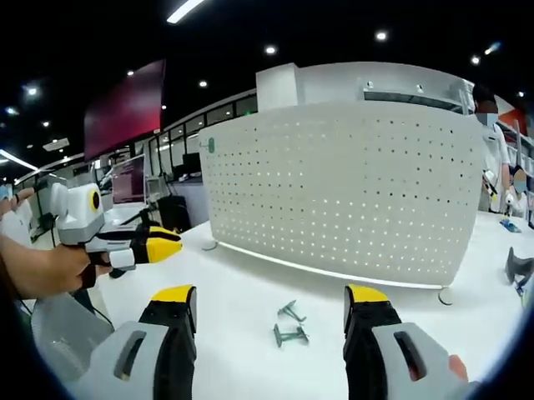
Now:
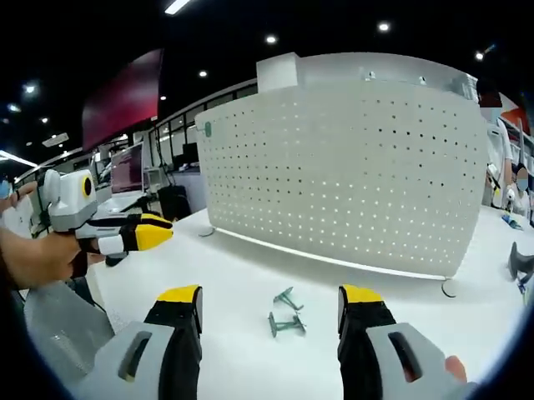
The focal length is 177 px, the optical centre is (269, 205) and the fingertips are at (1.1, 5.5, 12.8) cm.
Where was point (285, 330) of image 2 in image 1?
[289, 341]
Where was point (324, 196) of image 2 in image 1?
[324, 213]
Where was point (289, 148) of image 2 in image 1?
[290, 166]
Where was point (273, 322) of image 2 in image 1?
[278, 333]
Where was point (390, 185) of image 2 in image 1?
[387, 202]
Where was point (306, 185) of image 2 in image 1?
[307, 202]
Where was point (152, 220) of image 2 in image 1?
[161, 233]
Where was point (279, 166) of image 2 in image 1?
[280, 183]
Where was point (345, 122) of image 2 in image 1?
[345, 141]
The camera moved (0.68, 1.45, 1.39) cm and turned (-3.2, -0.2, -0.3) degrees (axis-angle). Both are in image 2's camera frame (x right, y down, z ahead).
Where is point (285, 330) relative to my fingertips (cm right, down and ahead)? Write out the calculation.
Match in image 1: (289, 341)
Lens distortion: too large to triangulate
Estimated depth ≈ 21.9 cm
Right of the camera ≈ 2.3 cm
Down from the camera ≈ 19.0 cm
Offset = (right, down, depth) − fingertips = (2.3, 19.0, 21.9) − (1.1, 5.5, 12.8) = (1.2, 13.5, 9.1) cm
Between the fingers? no
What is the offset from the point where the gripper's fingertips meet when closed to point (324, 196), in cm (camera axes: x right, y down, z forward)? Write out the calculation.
Match in image 1: (324, 213)
Lens distortion: small
With the camera's turn undone = (324, 213) rotated by (3.2, 0.2, 0.3) degrees = (325, 203)
Shift in y = 203 − 196 = 7 px, too small to triangulate
Estimated depth ≈ 32.9 cm
Right of the camera ≈ 10.5 cm
Down from the camera ≈ -1.9 cm
Offset = (right, down, depth) − fingertips = (10.5, -1.9, 32.9) − (1.1, 5.5, 12.8) = (9.4, -7.4, 20.1) cm
Between the fingers? no
